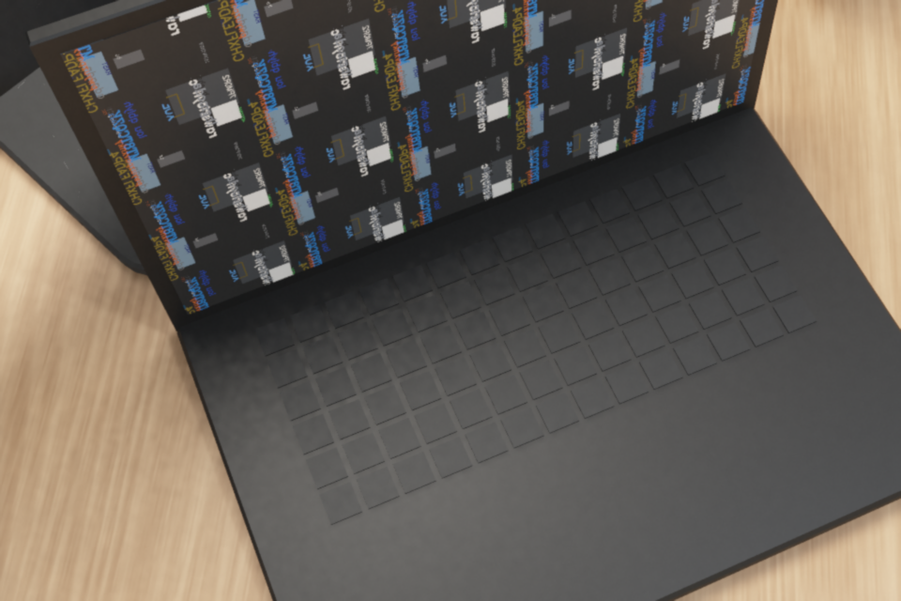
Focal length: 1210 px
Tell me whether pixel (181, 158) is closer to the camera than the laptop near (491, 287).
Yes
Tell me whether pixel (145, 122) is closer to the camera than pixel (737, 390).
Yes
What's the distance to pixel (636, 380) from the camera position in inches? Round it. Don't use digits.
Twenty-four inches
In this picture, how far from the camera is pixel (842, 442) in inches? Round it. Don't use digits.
Twenty-three inches
